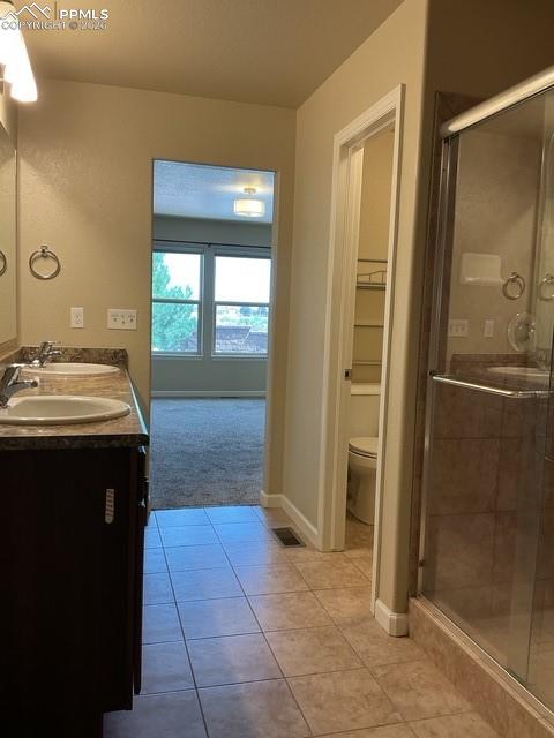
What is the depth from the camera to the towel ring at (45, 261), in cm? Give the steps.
Edge pixels: (45, 245), (45, 281)
Real size parallel to the image plane ≈ 19.7 cm
Size in pixels = 281 - 245 = 36 px
Focal length ≈ 620 px
Distance = focal length * real size / size in pixels = 620 * 19.7 / 36 = 339.3 cm
